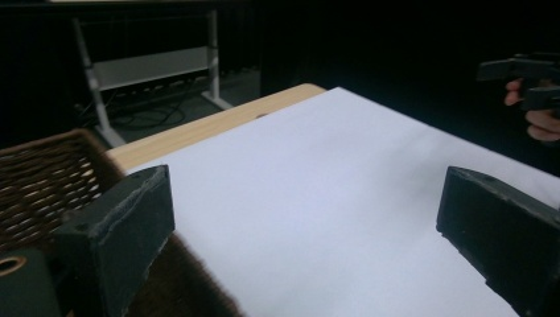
1. Find the depth of the spot at pixel (120,278).
2.5 in
2. Given the spot at pixel (321,74) and the spot at pixel (214,108), return the one farther from the camera.
the spot at pixel (214,108)
3. Compare the depth of the spot at pixel (214,270) and the spot at pixel (489,264); which is closer to the camera?
the spot at pixel (489,264)
4. How far away does the spot at pixel (275,235) sit from the point where this was shot?
14.4 in
5. Distance of the spot at pixel (21,60) from the lens?
44.5 in
